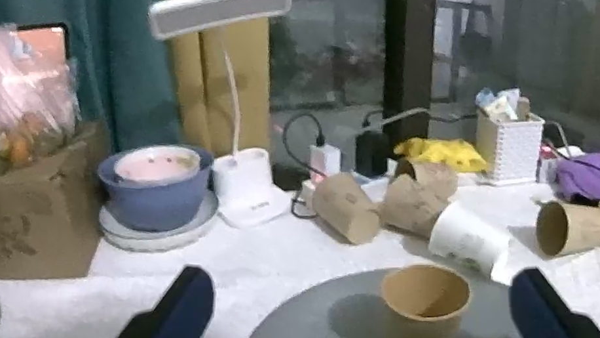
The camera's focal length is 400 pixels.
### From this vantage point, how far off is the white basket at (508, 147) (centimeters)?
65.8 centimeters

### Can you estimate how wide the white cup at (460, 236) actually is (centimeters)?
5.5 centimeters

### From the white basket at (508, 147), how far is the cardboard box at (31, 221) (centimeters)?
70.5 centimeters

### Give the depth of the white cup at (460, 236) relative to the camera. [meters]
0.440 meters

